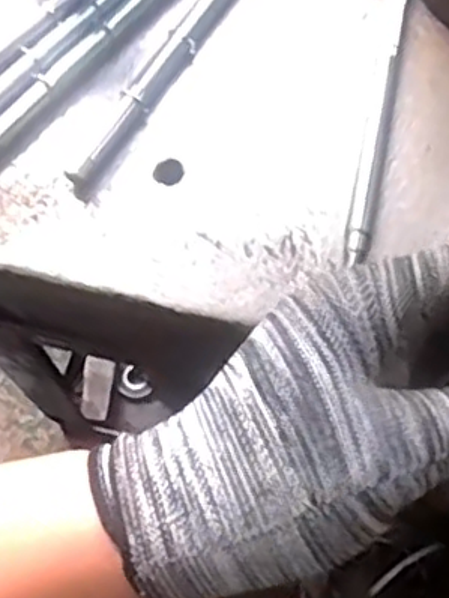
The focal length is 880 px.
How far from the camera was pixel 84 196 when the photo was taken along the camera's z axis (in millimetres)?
403

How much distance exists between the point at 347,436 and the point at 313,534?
0.095ft

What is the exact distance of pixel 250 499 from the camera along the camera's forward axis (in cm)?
24.8

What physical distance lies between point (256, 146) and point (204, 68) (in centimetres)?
4.8

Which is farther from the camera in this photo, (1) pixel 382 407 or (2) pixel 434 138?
(2) pixel 434 138

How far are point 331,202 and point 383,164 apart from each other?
0.099ft

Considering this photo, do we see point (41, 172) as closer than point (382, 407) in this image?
No

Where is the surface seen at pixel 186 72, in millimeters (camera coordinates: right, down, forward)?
(-18, -109, 423)

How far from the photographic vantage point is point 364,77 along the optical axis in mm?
417

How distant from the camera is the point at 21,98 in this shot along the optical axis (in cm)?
40.8

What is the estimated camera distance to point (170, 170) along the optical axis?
0.404 m

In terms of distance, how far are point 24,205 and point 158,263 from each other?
68mm

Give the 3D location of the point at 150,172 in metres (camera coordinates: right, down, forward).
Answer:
(-0.034, -0.059, 0.407)

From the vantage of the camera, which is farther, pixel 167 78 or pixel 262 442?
pixel 167 78

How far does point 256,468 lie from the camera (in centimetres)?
24.9

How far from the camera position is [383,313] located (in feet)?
0.851

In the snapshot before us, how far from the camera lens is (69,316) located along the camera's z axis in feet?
1.530

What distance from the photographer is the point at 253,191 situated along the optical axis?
15.93 inches

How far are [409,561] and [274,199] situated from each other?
1.455ft

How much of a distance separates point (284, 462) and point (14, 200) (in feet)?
0.702

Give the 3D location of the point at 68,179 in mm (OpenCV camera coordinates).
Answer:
(-72, -55, 404)
